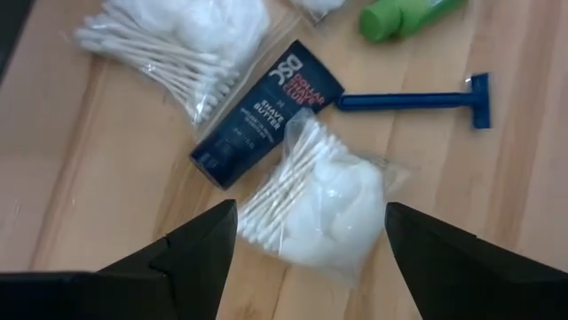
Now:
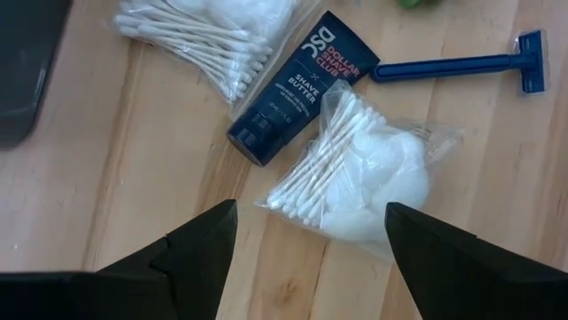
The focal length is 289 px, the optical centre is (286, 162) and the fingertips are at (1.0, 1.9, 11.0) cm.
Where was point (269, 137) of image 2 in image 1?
[231, 161]
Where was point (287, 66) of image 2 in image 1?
[254, 91]
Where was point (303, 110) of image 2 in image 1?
[267, 136]
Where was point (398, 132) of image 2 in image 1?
[359, 161]
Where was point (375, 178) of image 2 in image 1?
[334, 206]
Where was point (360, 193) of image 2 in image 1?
[319, 220]
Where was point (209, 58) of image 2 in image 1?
[175, 78]
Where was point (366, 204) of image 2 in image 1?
[325, 232]
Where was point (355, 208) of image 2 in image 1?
[314, 235]
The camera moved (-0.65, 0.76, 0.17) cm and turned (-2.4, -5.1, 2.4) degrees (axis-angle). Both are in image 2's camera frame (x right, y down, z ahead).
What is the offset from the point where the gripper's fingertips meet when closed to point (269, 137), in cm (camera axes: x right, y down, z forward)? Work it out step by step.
Match in image 1: (231, 161)
Lens distortion: small
With the camera's turn undone = (231, 161) rotated by (2.4, 5.1, -2.4) degrees = (257, 151)
Parallax in y = 151 - 137 = 14 px
Pixels from centre = 151 - 162 = -11 px
Depth = (focal length * move down - pixels from centre * move ahead) / parallax = (289 * 0.76 - (-11) * 0.17) / 14 = (219.64 - (-1.87)) / 14 = 221.51 / 14 = 15.8 cm
Right of the camera = (x - centre x) * depth / focal length = (269 - 286) * 15.8 / 289 = -0.9 cm
Down from the camera = (y - centre y) * depth / focal length = (137 - 162) * 15.8 / 289 = -1.4 cm
From the fingertips = (right, down, depth) - fingertips = (-0.9, -1.4, 15.8) - (1.0, 1.9, 11.0) = (-1.9, -3.3, 4.8) cm
Between the fingers? no
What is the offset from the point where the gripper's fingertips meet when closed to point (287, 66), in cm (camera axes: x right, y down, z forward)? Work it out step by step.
Match in image 1: (254, 91)
Lens distortion: small, but the shift is too small to rely on once the turn is undone
Depth ~ 16.3 cm
Right of the camera = (x - centre x) * depth / focal length = (287 - 286) * 16.3 / 289 = 0.1 cm
Down from the camera = (y - centre y) * depth / focal length = (66 - 162) * 16.3 / 289 = -5.4 cm
From the fingertips = (right, down, depth) - fingertips = (0.1, -5.4, 16.3) - (1.0, 1.9, 11.0) = (-0.9, -7.3, 5.3) cm
Between the fingers? no
